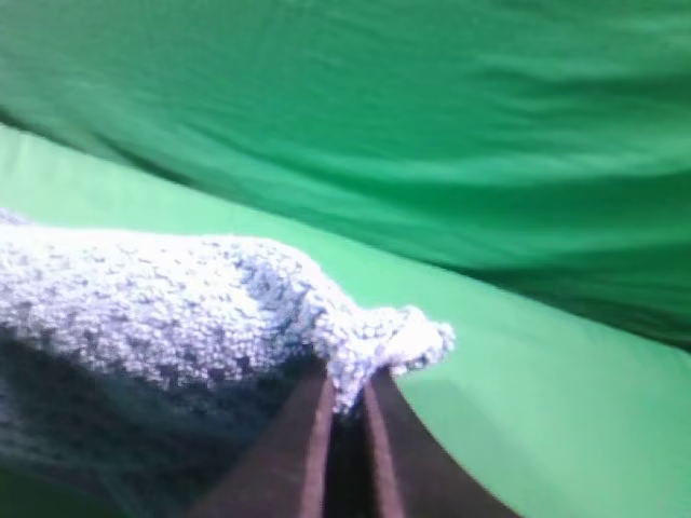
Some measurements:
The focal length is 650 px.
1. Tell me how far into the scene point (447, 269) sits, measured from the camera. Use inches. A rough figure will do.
Its depth is about 25 inches.
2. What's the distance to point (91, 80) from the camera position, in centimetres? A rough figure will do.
Depth: 59 centimetres.
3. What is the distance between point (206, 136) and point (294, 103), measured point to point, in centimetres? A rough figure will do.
Around 11 centimetres, point to point.
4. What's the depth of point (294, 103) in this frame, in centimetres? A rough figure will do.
The depth is 54 centimetres.
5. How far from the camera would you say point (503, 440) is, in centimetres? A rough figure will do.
51 centimetres.
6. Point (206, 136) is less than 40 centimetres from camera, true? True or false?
false
